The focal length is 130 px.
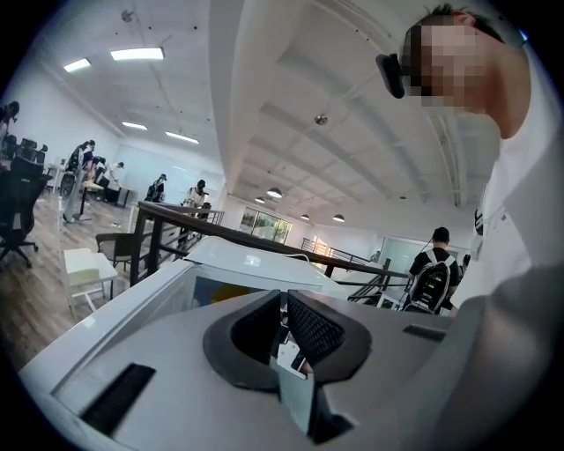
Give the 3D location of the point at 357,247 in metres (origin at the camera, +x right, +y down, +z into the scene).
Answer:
(3.368, 1.065, 5.633)

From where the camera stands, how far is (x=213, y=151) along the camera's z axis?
4.613 metres

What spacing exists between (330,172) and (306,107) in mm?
2786

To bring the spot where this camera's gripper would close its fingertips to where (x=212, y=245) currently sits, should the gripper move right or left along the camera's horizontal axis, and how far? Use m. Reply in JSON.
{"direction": "left", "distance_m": 0.234}

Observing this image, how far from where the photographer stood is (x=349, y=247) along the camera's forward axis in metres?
5.845

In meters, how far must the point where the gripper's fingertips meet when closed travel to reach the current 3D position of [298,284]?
0.246

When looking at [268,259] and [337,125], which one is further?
[337,125]

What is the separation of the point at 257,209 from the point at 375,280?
5.783m

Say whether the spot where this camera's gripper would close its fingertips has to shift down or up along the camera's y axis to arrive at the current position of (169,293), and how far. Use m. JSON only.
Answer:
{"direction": "down", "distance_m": 0.051}

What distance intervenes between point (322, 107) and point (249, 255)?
3.189 m

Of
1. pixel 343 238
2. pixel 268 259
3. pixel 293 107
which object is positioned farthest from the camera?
pixel 343 238

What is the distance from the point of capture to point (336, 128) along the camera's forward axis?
2611 mm

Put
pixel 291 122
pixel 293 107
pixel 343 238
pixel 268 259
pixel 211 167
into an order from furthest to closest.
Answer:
pixel 343 238 > pixel 211 167 > pixel 291 122 > pixel 293 107 > pixel 268 259

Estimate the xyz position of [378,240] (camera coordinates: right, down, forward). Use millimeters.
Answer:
(4266, 767, 5268)

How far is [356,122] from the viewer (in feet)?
7.245

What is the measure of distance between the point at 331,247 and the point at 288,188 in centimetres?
364.4

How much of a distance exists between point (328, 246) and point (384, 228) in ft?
9.005

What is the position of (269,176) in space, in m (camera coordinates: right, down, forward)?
(-0.763, -2.436, 6.570)

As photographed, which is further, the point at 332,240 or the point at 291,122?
the point at 332,240

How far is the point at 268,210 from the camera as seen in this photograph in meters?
6.502

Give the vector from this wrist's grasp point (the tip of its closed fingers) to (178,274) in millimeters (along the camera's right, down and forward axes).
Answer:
(-181, 29, 67)

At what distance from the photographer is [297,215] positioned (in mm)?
6921

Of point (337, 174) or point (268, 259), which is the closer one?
point (268, 259)

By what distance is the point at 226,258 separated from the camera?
1.064 feet

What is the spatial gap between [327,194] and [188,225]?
6.598 metres

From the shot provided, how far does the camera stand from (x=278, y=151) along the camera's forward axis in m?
4.382

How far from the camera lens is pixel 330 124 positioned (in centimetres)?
258.5
